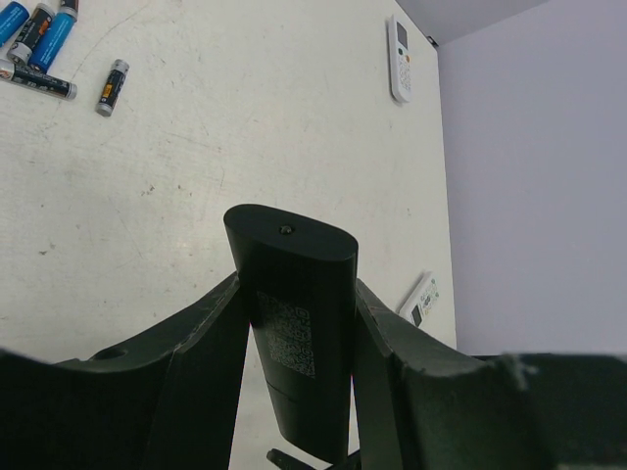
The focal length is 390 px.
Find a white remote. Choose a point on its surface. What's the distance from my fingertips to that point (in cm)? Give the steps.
Where the fingertips would meet: pixel (298, 283), depth ~ 14.9 cm
White remote: pixel (397, 33), depth ~ 62.1 cm
Forward = object depth - fingertip depth = 62.1 - 14.9 = 47.2 cm
Right of the fingertips ~ 14.4 cm
Down from the fingertips ~ -35.1 cm
Total distance = sqrt(forward**2 + right**2 + down**2) = sqrt(47.2**2 + 14.4**2 + (-35.1)**2) = 60.6 cm
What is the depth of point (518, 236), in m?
0.72
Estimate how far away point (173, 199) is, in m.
0.30
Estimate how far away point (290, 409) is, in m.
0.17
